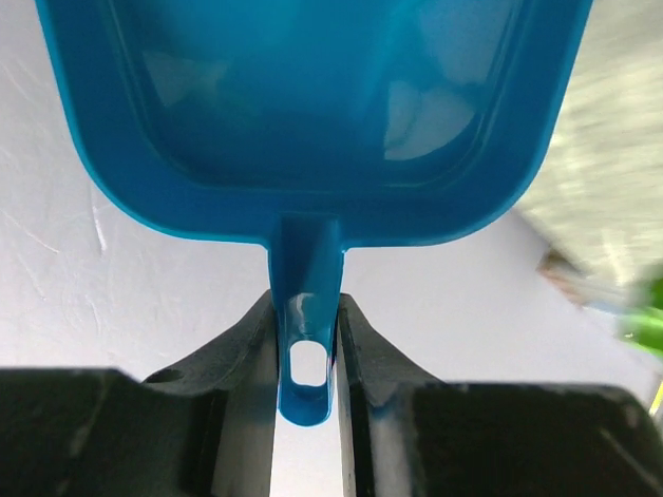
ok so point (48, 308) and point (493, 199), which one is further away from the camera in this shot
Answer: Point (48, 308)
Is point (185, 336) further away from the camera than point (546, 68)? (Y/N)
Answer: Y
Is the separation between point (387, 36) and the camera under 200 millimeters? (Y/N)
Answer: Y
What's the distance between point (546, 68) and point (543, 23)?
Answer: Around 11 millimeters
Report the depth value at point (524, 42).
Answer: Around 101 millimeters
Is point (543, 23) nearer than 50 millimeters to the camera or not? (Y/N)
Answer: N
